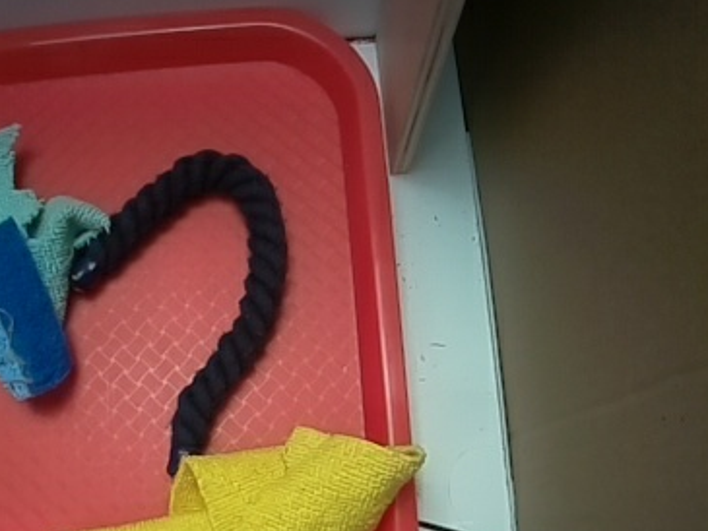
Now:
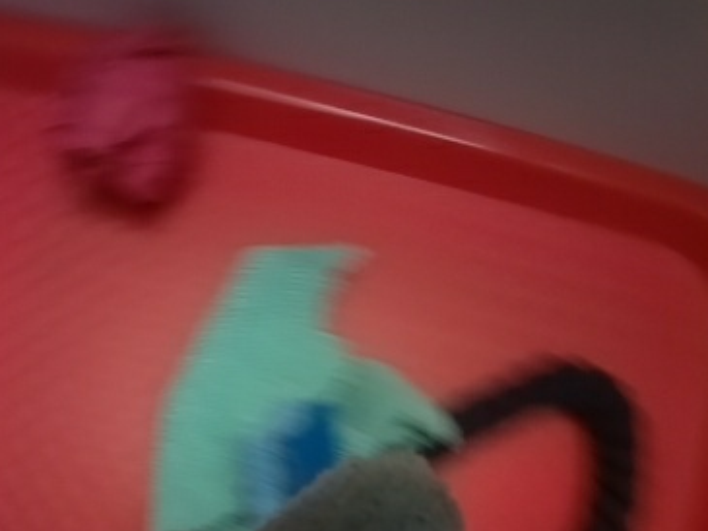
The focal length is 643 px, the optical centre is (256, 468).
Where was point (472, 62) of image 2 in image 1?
out of view
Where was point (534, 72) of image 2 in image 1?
out of view
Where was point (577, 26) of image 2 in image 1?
out of view
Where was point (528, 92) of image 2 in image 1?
out of view
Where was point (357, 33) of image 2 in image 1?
out of view
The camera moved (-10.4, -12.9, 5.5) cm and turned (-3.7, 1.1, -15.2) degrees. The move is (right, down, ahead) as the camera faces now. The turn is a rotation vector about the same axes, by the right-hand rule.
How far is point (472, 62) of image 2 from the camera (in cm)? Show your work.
In image 1: out of view, so can't triangulate
Depth: about 23.0 cm
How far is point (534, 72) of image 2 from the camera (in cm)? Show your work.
In image 1: out of view, so can't triangulate
Depth: about 22.8 cm
